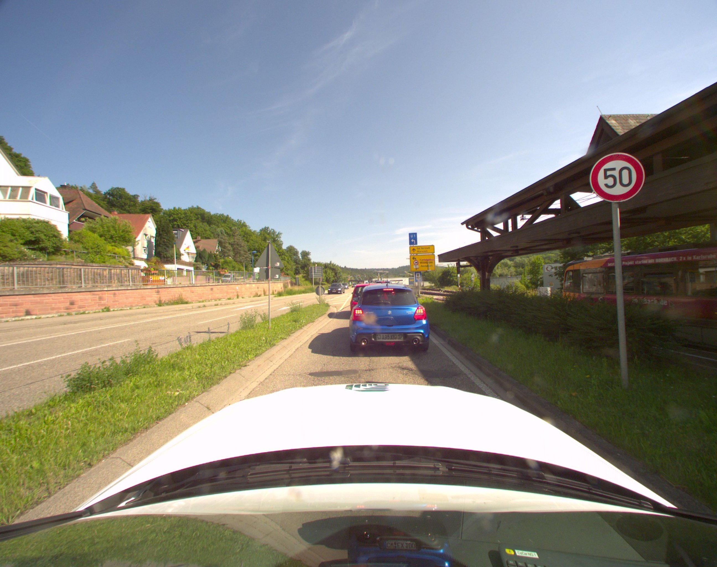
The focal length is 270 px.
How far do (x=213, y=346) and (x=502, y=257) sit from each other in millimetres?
12819

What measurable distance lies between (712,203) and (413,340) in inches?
220

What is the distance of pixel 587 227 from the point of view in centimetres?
634

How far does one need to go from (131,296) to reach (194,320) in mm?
7678

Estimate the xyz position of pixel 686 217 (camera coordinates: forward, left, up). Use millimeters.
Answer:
(5584, -6729, 1325)

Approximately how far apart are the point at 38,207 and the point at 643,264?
1704 inches

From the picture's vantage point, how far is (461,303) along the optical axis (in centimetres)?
1034

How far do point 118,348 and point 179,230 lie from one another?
75.0 m

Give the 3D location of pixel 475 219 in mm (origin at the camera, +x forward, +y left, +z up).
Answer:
(12535, -5231, 2897)

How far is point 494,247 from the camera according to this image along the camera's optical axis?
9.21 m

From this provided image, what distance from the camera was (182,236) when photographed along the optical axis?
6791 centimetres

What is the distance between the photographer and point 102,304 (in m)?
14.3

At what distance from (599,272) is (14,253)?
1371 inches

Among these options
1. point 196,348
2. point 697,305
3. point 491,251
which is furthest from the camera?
point 697,305

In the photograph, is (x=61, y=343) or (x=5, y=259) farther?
(x=5, y=259)

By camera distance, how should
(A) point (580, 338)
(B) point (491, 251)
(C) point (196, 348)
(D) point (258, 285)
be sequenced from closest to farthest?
1. (A) point (580, 338)
2. (C) point (196, 348)
3. (B) point (491, 251)
4. (D) point (258, 285)

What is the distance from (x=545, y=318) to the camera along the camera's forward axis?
5.94 metres

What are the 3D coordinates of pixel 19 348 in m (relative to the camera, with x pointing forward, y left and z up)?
(6.67, 8.55, -1.62)

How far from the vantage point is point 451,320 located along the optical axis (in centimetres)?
853

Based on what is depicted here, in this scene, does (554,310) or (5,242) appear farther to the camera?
(5,242)

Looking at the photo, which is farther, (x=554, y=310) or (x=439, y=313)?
(x=439, y=313)

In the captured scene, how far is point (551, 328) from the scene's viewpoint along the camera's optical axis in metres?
5.86

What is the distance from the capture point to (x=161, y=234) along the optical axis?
51542 mm
